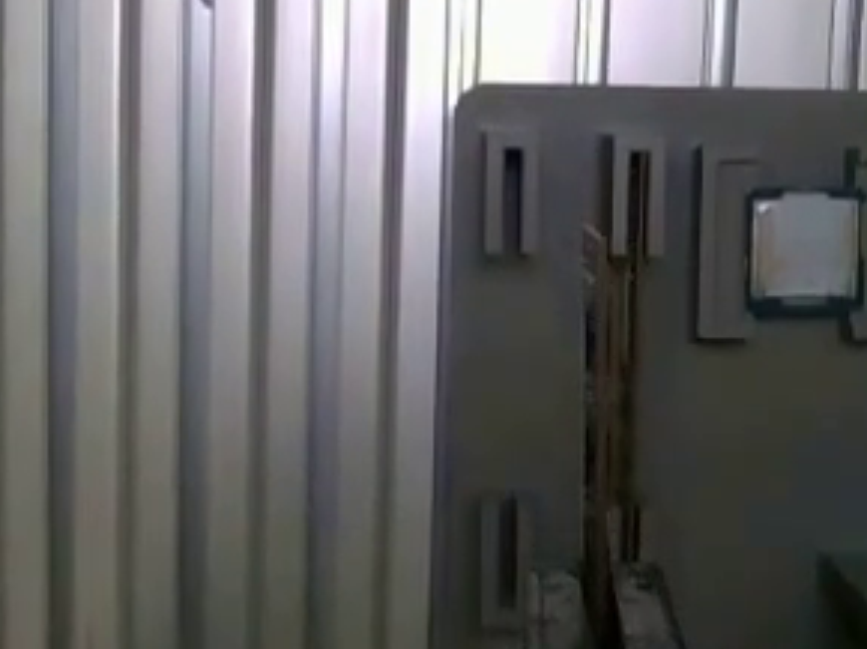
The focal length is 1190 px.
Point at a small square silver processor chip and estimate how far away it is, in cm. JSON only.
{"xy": [799, 228], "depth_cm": 34.6}
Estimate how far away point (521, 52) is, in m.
0.356
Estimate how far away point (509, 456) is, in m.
0.359
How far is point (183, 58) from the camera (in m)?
0.351
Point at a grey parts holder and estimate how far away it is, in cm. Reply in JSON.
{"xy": [799, 438], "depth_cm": 36.4}
